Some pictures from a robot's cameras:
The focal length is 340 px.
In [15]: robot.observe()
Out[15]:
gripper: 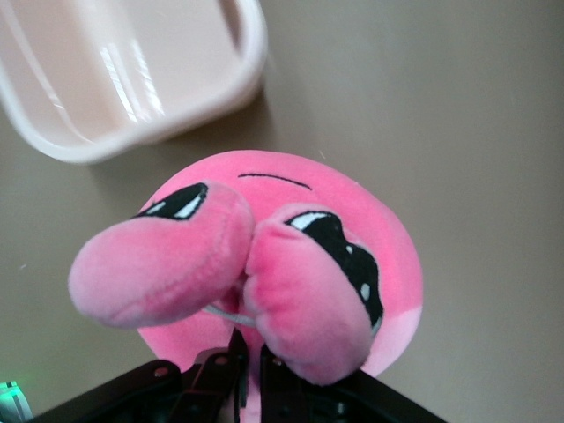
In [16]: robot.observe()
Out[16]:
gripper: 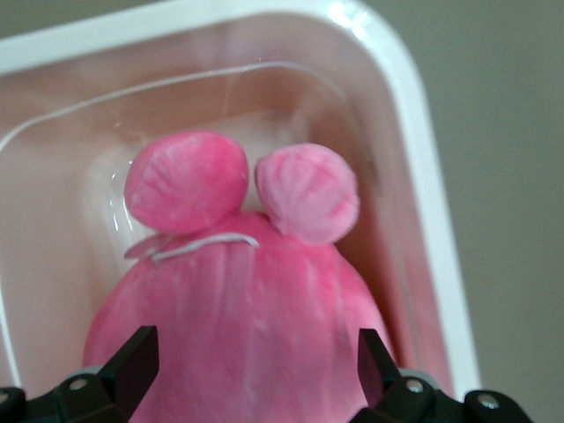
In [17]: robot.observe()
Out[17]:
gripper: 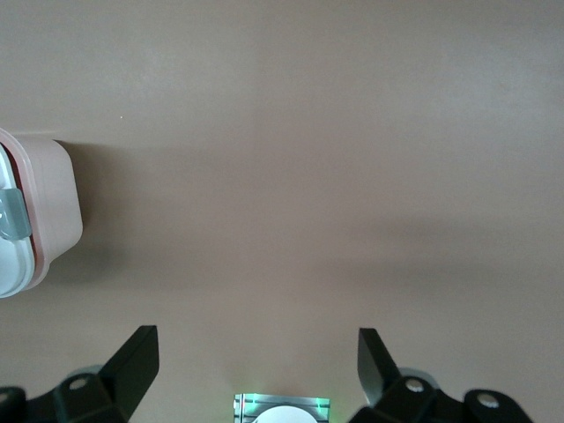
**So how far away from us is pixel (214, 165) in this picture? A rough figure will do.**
roughly 58 centimeters

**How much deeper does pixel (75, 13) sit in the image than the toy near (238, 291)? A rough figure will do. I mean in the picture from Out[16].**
roughly 9 centimeters

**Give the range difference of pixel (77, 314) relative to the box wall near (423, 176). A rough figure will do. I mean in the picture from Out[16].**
roughly 8 centimeters

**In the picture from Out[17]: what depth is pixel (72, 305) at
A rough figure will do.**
roughly 64 centimeters

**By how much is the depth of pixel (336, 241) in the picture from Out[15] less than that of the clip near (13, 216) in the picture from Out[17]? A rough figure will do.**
31 centimeters

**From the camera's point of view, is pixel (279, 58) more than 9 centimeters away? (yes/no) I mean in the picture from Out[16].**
yes

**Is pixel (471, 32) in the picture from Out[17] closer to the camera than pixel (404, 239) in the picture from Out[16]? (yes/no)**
no

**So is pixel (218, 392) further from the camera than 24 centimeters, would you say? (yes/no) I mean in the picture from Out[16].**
no

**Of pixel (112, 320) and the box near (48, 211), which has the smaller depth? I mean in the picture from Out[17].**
the box near (48, 211)

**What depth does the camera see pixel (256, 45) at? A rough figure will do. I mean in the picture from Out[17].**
roughly 54 centimeters

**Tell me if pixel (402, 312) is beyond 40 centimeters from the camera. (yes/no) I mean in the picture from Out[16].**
no

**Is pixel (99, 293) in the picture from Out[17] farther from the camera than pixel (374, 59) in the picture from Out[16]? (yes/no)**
yes

